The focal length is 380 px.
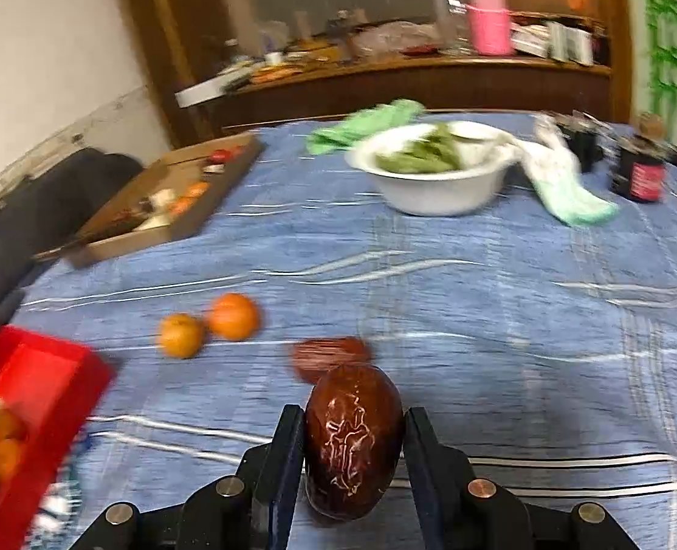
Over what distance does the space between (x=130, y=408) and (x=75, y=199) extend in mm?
1196

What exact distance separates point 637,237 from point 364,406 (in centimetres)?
28.4

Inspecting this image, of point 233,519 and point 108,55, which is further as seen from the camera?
point 108,55

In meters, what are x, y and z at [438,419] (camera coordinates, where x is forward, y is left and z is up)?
(0.172, -0.050, -0.072)

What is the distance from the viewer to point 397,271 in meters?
0.25

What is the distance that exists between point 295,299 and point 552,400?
174 mm

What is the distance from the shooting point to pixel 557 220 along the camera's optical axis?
10.62 inches

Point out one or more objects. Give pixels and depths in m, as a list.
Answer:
- date (352, 440): 0.098 m
- worktop (538, 325): 0.191 m

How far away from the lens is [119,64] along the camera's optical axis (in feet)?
4.12

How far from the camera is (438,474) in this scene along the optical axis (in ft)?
0.25

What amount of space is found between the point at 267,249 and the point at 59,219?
1.13m

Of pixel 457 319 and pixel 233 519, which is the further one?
pixel 457 319

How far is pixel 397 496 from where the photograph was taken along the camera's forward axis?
143mm

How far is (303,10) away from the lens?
92.6cm

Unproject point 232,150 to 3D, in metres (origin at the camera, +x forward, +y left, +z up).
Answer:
(0.565, 0.171, 0.204)

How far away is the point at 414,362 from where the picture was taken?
0.647 ft

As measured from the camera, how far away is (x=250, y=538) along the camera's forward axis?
6.0 cm

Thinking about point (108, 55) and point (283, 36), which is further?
point (108, 55)
